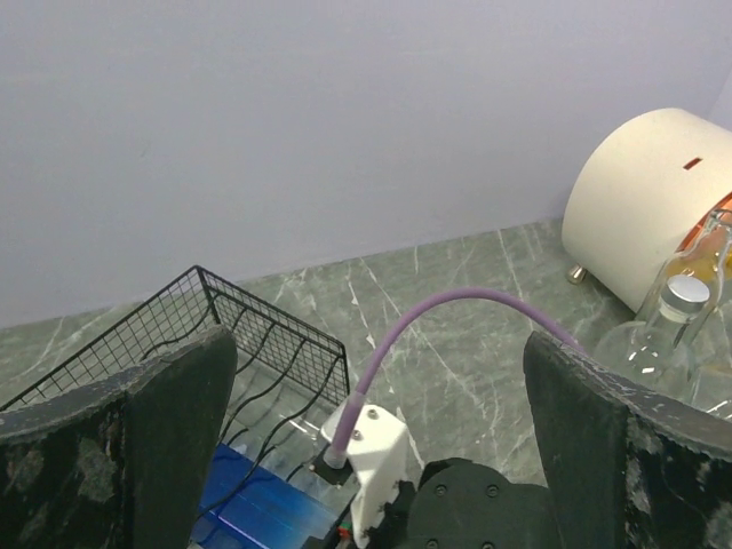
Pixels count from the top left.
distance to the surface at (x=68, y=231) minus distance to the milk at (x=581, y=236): Not in frame.
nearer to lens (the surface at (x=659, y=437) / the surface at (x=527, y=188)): The surface at (x=659, y=437).
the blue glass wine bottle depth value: Not in the image.
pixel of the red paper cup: Not in frame.
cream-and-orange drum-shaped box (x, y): (x=683, y=200)
